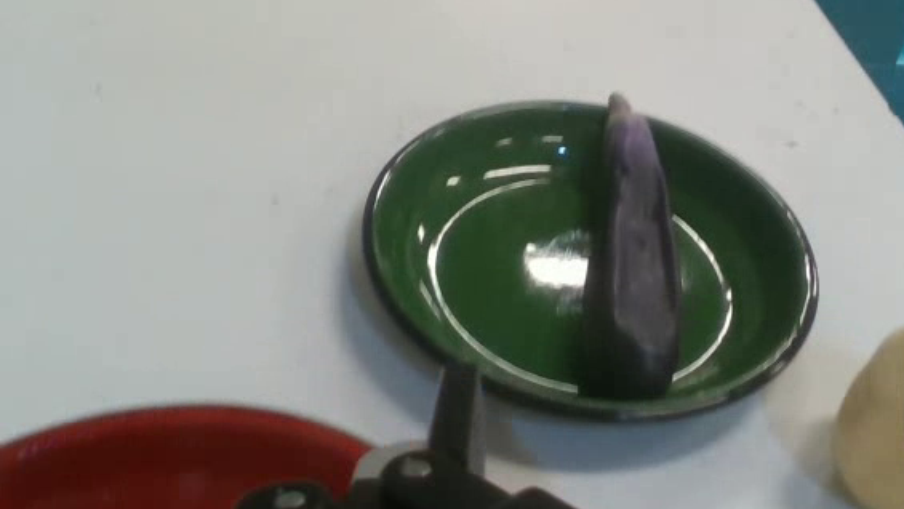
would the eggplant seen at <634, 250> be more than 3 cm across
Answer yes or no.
yes
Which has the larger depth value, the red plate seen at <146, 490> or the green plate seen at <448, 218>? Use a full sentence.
Checking the red plate seen at <146, 490> against the green plate seen at <448, 218>, the farther from the camera turns out to be the green plate.
